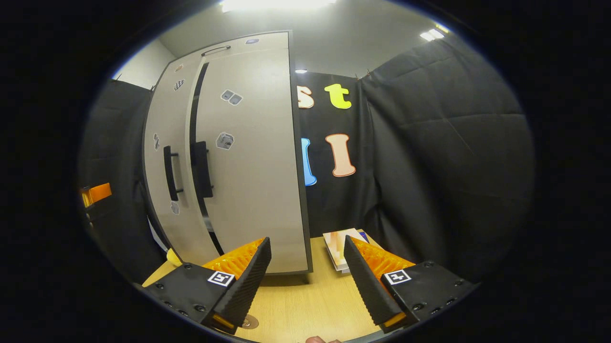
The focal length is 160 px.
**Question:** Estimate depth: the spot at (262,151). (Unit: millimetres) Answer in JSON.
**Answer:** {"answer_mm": 349}

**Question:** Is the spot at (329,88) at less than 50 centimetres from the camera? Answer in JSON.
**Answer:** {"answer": false}

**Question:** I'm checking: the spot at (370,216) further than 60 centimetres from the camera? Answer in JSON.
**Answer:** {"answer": true}

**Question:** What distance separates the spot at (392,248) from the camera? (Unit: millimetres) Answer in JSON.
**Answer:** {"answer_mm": 949}

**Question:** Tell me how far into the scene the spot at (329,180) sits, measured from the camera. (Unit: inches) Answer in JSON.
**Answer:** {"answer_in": 40.9}

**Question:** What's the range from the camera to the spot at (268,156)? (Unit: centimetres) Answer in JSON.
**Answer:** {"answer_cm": 35.5}

